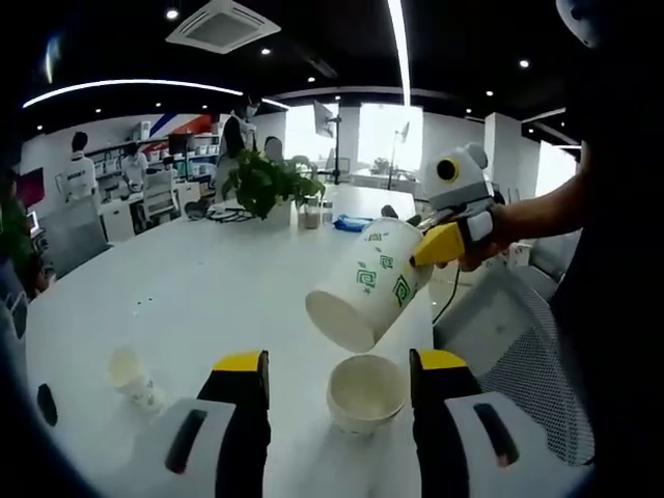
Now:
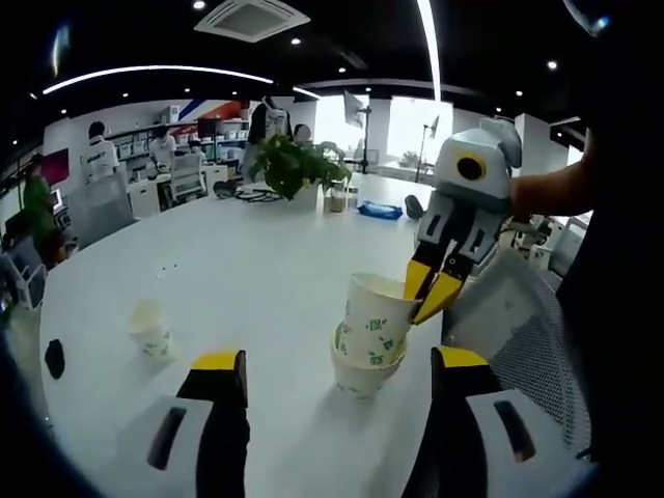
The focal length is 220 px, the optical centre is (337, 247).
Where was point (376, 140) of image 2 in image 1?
[346, 148]
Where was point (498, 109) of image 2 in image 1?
[468, 110]
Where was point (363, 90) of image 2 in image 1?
[333, 99]
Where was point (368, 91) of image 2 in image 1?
[338, 100]
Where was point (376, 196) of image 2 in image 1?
[351, 209]
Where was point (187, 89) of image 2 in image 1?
[158, 104]
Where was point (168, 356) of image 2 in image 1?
[155, 405]
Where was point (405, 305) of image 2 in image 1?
moved
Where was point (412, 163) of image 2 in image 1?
[383, 169]
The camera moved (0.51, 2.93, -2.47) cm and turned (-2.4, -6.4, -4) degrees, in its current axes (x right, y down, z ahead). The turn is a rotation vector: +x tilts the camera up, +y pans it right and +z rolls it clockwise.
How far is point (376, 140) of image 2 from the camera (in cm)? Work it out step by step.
In image 1: (346, 148)
Lens distortion: too large to triangulate
Depth ~ 523.2 cm
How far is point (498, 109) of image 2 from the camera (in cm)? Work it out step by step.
In image 1: (468, 110)
Lens distortion: too large to triangulate
Depth ~ 332.3 cm
